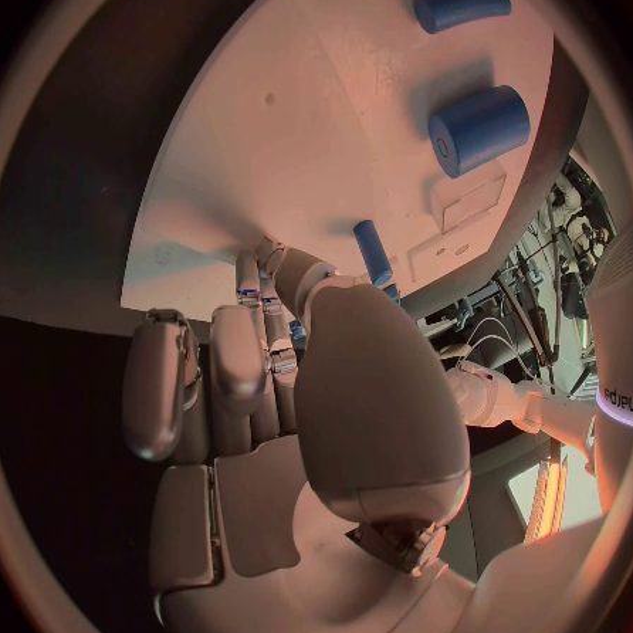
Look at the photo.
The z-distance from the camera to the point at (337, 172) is 0.11 metres.
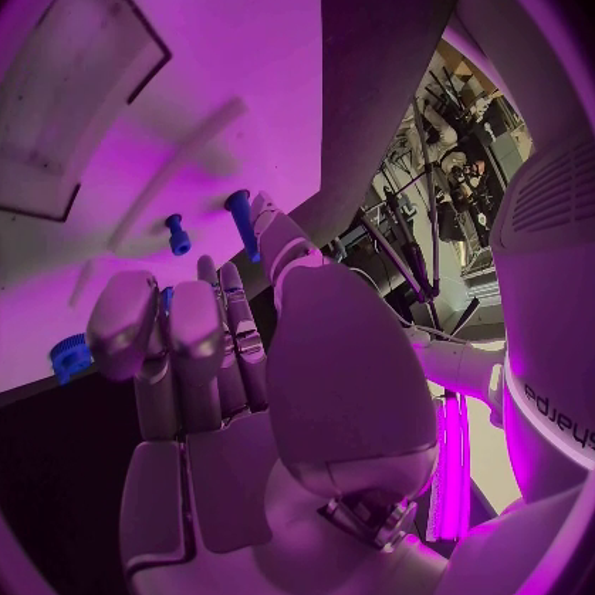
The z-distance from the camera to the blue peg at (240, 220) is 0.13 metres.
